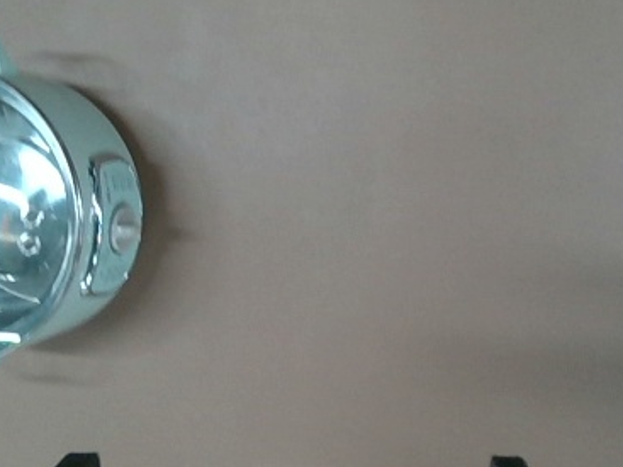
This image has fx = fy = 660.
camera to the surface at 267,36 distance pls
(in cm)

Roughly 61.2 cm from the viewpoint.

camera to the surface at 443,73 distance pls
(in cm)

Roughly 59.2 cm from the viewpoint.

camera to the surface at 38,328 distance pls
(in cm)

Roughly 53.0 cm from the viewpoint.

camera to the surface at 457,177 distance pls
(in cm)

Roughly 59.9 cm from the viewpoint.

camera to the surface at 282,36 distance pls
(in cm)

Roughly 61.0 cm from the viewpoint.

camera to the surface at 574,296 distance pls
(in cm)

Roughly 59.3 cm from the viewpoint.

